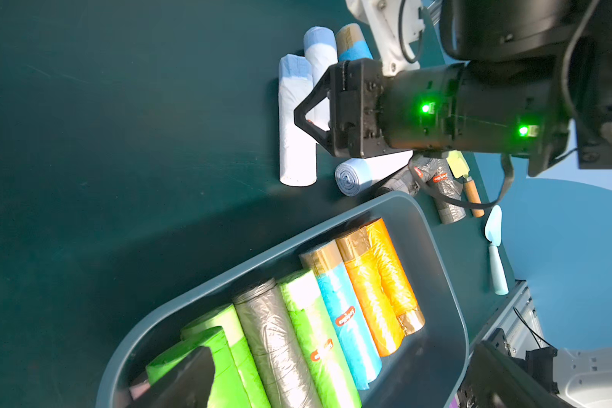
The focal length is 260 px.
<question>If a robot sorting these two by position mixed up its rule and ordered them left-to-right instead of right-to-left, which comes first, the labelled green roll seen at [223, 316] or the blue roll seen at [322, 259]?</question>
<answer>The labelled green roll</answer>
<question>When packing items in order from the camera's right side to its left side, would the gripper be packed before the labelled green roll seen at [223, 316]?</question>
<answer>Yes</answer>
